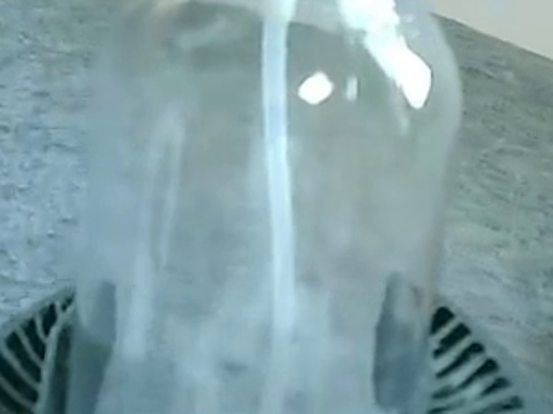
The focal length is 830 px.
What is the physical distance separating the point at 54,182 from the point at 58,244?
3.0cm

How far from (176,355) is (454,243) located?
22.1 cm

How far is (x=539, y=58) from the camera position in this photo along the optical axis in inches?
17.12

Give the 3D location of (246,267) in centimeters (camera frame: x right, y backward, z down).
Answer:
(-0.4, -10.1, 0.7)

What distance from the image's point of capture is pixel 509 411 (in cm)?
9.9

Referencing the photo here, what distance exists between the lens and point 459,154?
354 mm

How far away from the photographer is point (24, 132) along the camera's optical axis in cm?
29.9

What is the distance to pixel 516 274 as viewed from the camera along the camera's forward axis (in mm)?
307

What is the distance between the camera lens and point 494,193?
0.340 metres

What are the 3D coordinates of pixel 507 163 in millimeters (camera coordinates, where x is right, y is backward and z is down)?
(96, -358, -19)

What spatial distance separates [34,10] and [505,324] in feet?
0.769

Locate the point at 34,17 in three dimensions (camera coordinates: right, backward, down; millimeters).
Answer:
(-107, -357, -84)

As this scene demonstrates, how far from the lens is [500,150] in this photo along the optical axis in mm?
364

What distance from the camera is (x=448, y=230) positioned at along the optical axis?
31.5 centimetres

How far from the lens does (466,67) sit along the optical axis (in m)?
0.411

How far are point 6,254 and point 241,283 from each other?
173 mm
